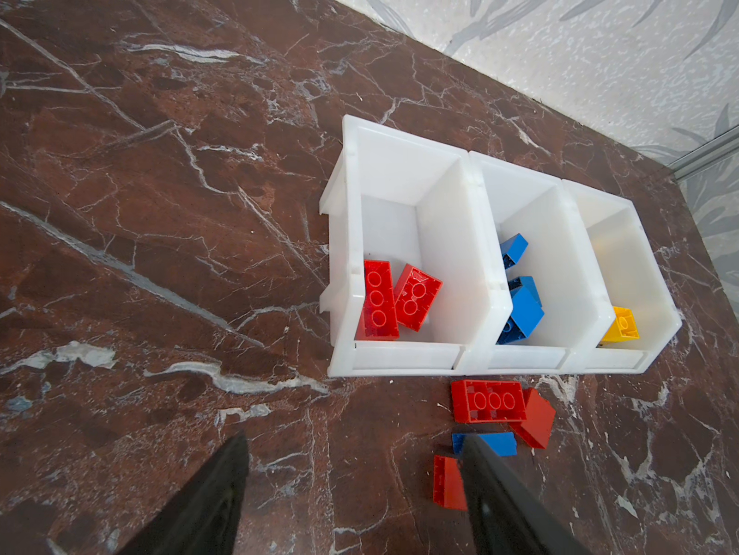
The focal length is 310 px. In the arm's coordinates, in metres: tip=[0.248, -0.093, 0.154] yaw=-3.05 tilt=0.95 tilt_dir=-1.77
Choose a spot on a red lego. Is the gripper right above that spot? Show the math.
Red lego: at (486, 401)
Where the gripper would land: (273, 440)
Offset right in the picture ≈ 0.174 m
Offset up in the picture ≈ 0.024 m
Picture right, in the arm's axes = (cos(yaw), sin(yaw)) = (cos(-3.05), sin(-3.05)) = (-0.996, -0.091)
Picture up, in the arm's axes = (-sin(yaw), cos(yaw)) = (0.091, -0.996)
Move = offset right · picture right + offset up · picture up = 0.174 · (-0.996, -0.091) + 0.024 · (0.091, -0.996) = (-0.171, -0.040) m
Target = tip + move = (0.248, -0.093) + (-0.171, -0.040) = (0.077, -0.133) m
Distance to move = √((-0.171)² + (-0.040)²) = 0.176 m
Lined up (within 0.02 m)? 0.176 ≥ 0.02, so no
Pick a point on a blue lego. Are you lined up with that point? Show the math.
Blue lego: at (501, 442)
Where the gripper would land: (273, 440)
Offset right in the picture ≈ 0.174 m
Offset up in the picture ≈ -0.005 m
Picture right, in the arm's axes = (cos(yaw), sin(yaw)) = (cos(-3.05), sin(-3.05)) = (-0.996, -0.091)
Picture up, in the arm's axes = (-sin(yaw), cos(yaw)) = (0.091, -0.996)
Move = offset right · picture right + offset up · picture up = 0.174 · (-0.996, -0.091) + (-0.005) · (0.091, -0.996) = (-0.174, -0.011) m
Target = tip + move = (0.248, -0.093) + (-0.174, -0.011) = (0.074, -0.104) m
Distance to move = √((-0.174)² + (-0.011)²) = 0.174 m
Lined up (within 0.02 m)? 0.174 ≥ 0.02, so no
